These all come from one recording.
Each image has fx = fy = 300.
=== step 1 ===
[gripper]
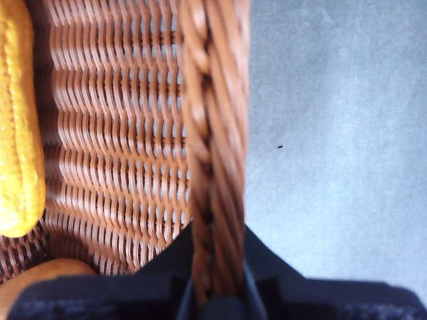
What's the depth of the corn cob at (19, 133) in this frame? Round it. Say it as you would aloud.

Eight inches

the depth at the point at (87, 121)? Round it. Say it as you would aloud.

Eight inches

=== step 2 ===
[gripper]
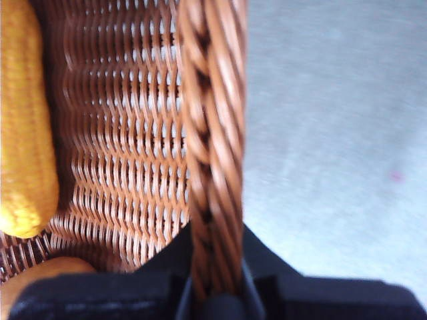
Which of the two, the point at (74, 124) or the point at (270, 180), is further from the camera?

The point at (270, 180)

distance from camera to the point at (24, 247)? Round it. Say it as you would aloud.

Nine inches

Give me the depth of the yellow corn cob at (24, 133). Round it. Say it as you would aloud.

Eight inches

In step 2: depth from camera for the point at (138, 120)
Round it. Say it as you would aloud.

Seven inches

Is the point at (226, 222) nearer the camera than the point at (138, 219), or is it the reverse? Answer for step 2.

The point at (226, 222)

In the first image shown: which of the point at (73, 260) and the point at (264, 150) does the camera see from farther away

The point at (264, 150)

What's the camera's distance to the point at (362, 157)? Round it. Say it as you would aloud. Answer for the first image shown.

Twelve inches

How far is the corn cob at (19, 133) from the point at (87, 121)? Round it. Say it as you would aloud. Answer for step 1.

Two inches

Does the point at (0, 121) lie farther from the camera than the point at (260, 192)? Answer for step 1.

No

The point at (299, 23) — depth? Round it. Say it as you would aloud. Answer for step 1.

Eleven inches

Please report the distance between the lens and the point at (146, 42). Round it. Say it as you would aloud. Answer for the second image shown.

Seven inches

